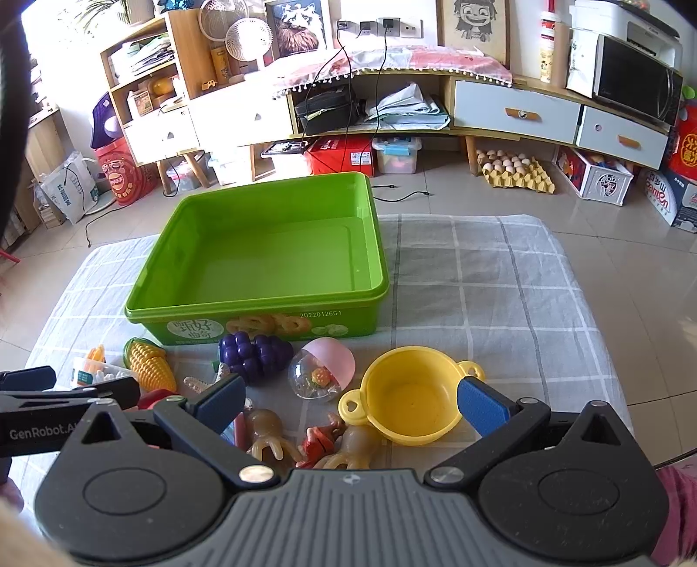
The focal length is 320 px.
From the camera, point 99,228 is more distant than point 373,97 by 23.1 centimeters.
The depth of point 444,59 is 81.8 centimeters.
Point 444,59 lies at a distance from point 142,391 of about 116.5 centimeters.
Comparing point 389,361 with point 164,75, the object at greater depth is point 164,75.
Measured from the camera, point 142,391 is 26.4 centimeters away.
